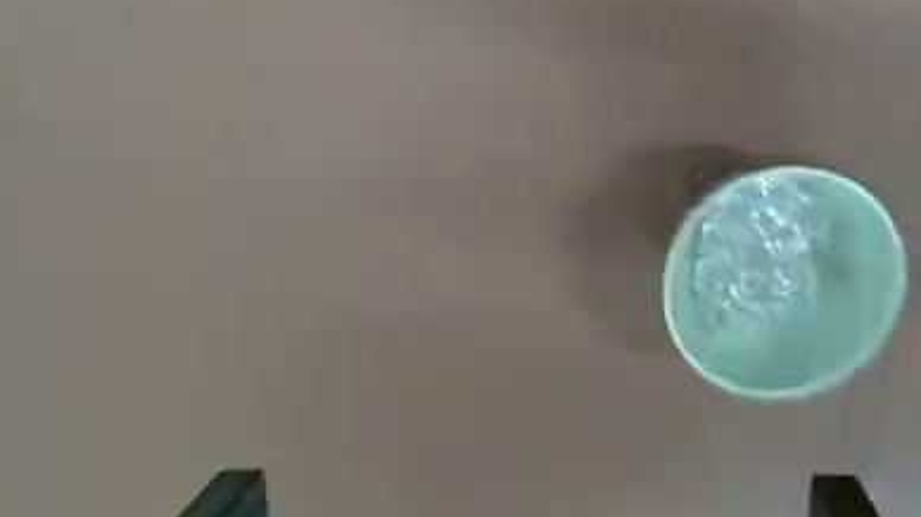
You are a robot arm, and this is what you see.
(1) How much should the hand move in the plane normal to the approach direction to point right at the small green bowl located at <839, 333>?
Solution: 13.4 cm to the right / 6.7 cm down
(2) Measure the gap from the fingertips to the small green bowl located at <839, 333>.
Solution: 36.3 cm
